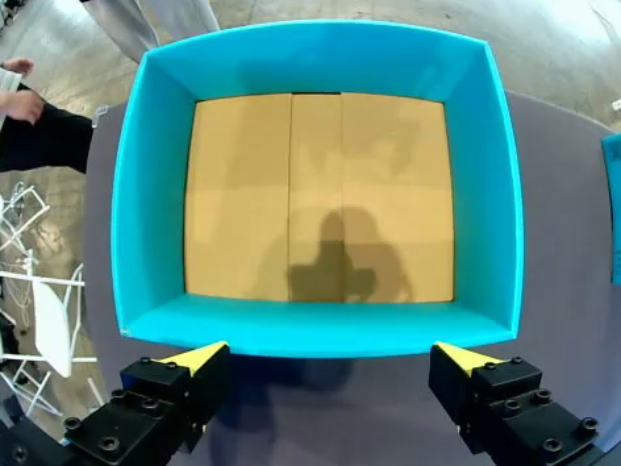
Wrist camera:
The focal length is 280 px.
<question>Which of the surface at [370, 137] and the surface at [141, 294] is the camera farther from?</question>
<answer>The surface at [370, 137], it's more distant.</answer>
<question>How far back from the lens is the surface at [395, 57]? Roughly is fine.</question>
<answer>I'd estimate 25 centimeters.</answer>
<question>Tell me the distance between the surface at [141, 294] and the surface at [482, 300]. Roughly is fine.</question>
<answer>Straight line: 36 centimeters.</answer>
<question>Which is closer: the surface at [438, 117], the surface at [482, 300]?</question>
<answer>The surface at [482, 300], by the look of it.</answer>
